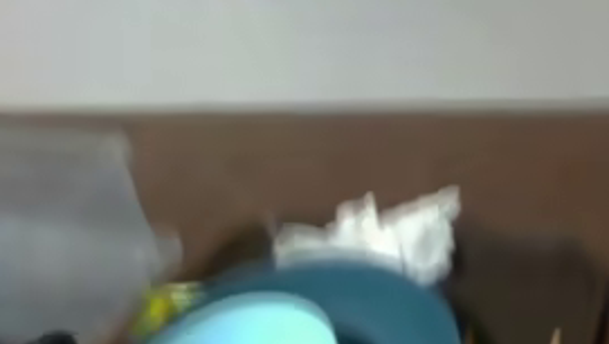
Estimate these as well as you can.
distance camera to pixel (374, 279) (inches) = 17.7
distance pixel (320, 306) to pixel (374, 279) (inches) = 1.6
nearer of pixel (165, 248) and pixel (293, 261) = pixel (293, 261)
depth of pixel (126, 203) (inches) = 22.5
